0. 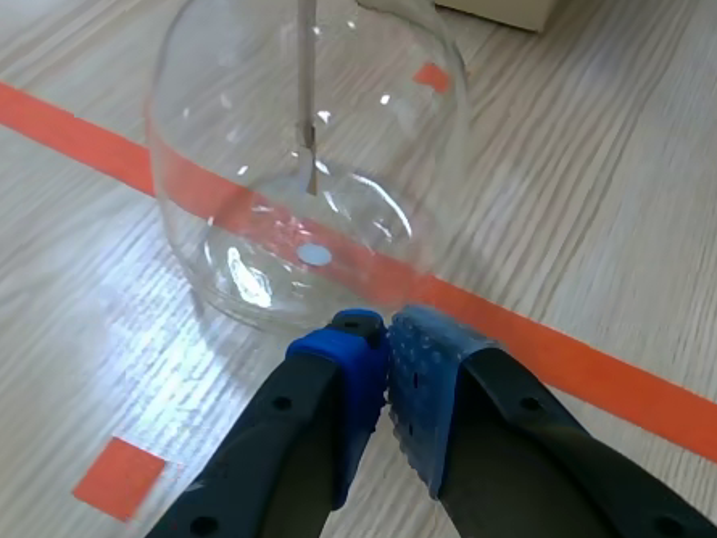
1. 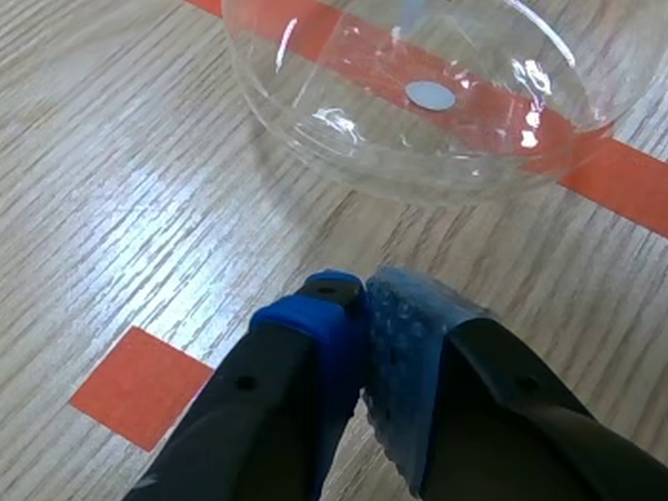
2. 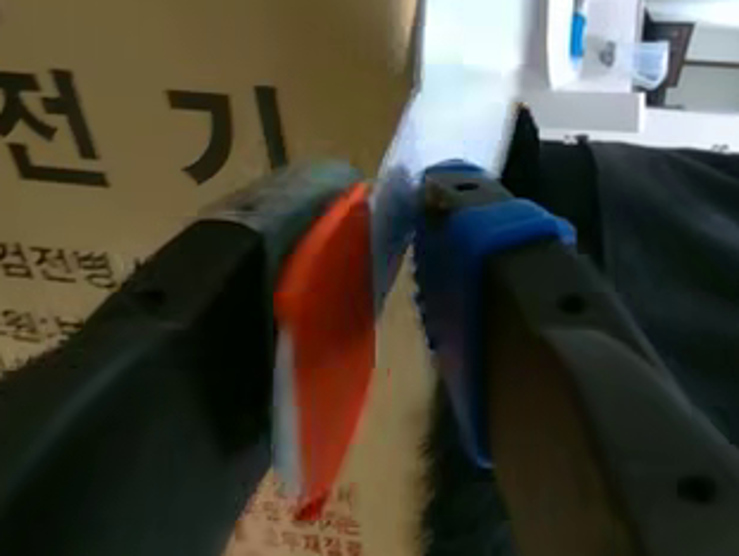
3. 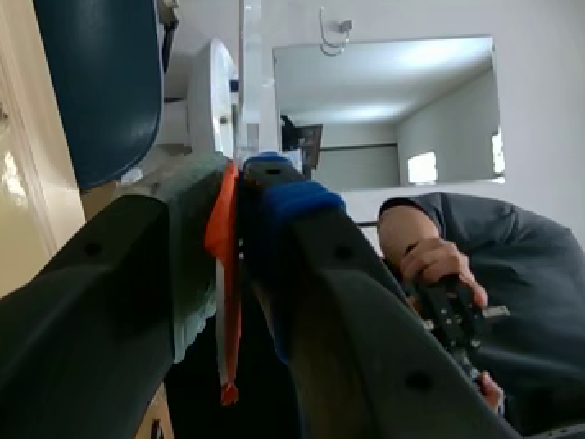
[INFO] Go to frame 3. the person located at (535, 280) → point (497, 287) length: 6.5 centimetres
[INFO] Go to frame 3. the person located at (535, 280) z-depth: 104.7 centimetres
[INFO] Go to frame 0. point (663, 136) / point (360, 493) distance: 19.5 centimetres
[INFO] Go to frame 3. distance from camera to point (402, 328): 7.5 centimetres
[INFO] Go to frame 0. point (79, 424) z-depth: 18.4 centimetres
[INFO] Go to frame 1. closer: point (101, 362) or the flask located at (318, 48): point (101, 362)
